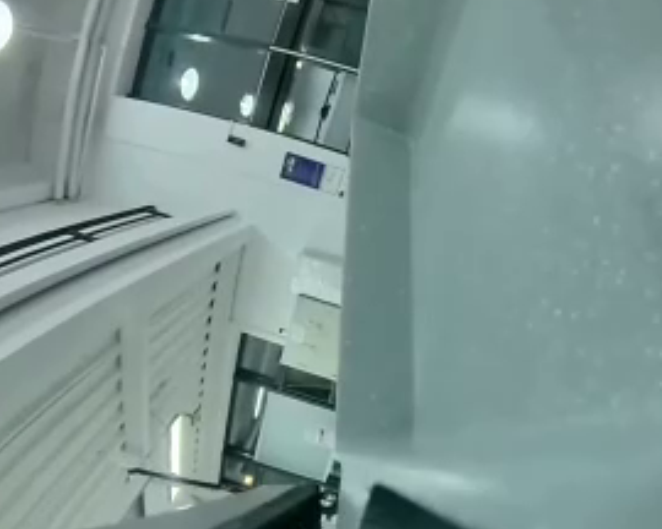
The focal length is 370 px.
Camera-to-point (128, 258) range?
Approx. 260cm
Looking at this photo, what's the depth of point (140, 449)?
Approx. 314cm
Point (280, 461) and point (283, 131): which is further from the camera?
Point (280, 461)
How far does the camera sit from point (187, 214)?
Approx. 428cm
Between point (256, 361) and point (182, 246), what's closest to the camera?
Point (182, 246)
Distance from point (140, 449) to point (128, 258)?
Approx. 190cm
